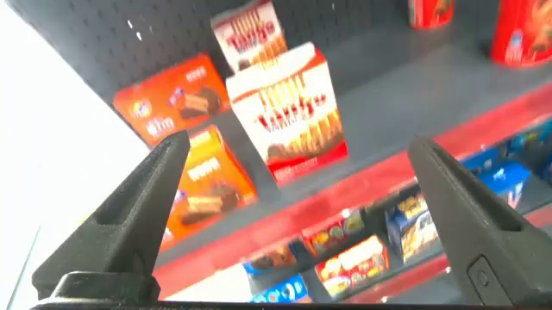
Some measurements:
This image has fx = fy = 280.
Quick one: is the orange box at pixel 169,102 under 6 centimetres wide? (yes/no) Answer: no
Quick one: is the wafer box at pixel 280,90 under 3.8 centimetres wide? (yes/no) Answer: no
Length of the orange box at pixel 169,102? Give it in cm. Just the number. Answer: 16.7
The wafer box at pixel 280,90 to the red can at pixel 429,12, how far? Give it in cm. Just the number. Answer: 36.3
